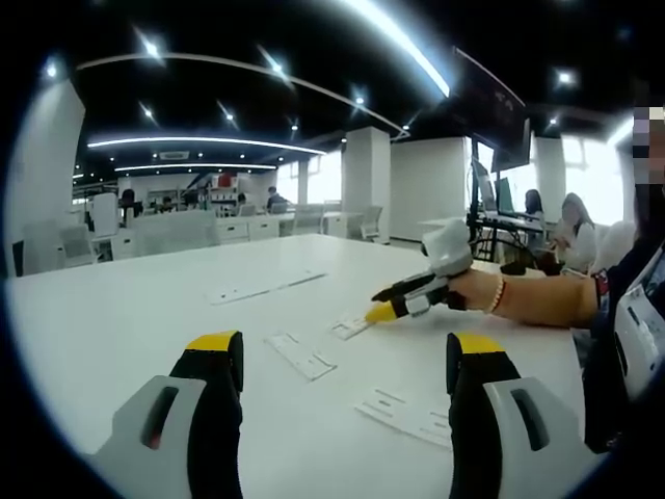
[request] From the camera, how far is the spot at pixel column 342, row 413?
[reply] 0.17 meters
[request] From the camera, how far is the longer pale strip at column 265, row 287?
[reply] 0.56 meters
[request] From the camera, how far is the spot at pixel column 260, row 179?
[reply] 5.74 meters
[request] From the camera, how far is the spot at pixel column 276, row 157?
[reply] 5.78 meters
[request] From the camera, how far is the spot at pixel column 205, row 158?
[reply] 4.98 meters
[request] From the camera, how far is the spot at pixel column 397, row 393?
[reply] 0.20 meters
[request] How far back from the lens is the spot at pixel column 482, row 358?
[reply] 0.07 meters
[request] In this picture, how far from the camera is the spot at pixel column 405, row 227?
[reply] 5.04 meters
